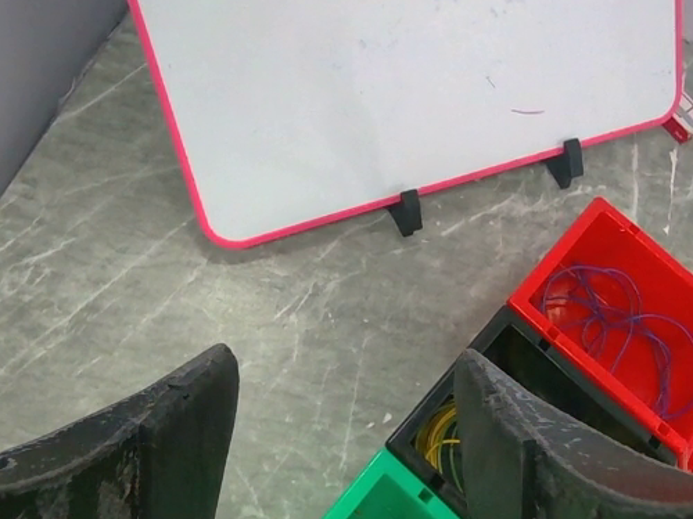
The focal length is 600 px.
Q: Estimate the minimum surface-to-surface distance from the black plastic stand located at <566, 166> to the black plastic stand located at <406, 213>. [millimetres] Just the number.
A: 134
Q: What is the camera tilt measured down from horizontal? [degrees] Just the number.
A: 64
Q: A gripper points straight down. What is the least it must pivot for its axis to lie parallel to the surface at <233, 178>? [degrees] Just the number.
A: 49
